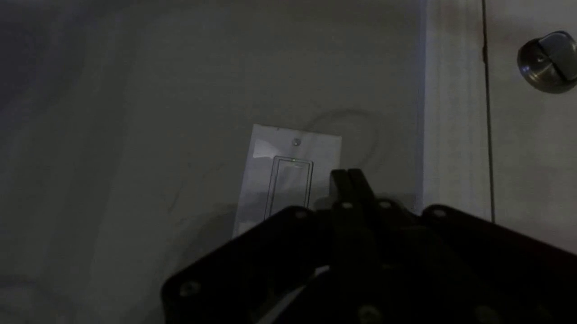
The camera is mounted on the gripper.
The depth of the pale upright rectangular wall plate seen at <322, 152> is 11.3 inches.
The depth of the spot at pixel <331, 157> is 11.3 inches.
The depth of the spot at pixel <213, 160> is 11.2 inches.
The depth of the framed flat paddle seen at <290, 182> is 10.9 inches.
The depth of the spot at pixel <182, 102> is 11.9 inches.
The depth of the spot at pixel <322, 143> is 11.4 inches.
